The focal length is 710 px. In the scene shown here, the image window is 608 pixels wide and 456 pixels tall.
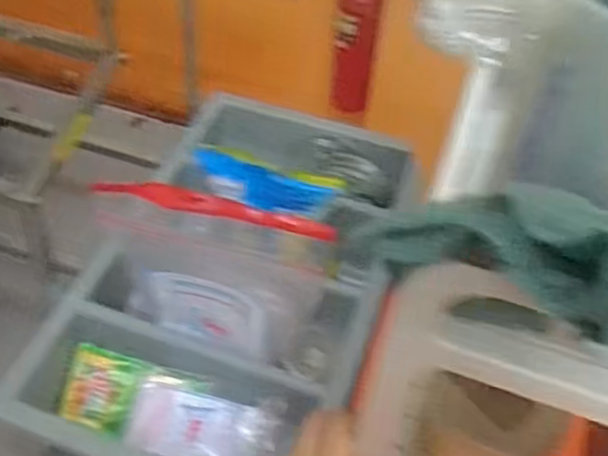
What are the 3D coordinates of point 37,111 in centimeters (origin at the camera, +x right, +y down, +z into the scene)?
(-40.4, -17.6, 103.8)

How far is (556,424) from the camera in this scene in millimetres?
457

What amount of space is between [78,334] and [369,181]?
0.349m

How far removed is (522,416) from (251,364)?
25.4cm

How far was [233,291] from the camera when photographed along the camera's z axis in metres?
0.629

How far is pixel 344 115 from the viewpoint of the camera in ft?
6.224

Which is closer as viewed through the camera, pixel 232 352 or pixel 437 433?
pixel 437 433

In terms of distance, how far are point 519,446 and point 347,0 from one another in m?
1.471

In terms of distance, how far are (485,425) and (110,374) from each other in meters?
0.351

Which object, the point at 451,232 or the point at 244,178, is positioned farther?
the point at 244,178

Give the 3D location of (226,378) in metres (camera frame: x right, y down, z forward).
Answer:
(-0.071, 0.136, 0.641)

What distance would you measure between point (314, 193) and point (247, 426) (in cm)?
21.7

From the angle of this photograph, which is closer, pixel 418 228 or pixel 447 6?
pixel 418 228

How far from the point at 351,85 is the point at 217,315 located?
1321 millimetres

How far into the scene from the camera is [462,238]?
0.274 meters

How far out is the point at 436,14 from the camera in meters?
0.481

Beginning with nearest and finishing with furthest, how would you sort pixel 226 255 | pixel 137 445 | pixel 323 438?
1. pixel 323 438
2. pixel 137 445
3. pixel 226 255

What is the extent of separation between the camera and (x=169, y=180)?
0.805 metres

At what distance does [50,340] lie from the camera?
634 millimetres

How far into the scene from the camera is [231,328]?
2.081 feet

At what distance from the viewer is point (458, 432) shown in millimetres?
495

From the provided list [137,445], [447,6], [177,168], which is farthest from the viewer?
[177,168]

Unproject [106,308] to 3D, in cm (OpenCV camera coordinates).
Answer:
(-19.2, 7.8, 67.4)
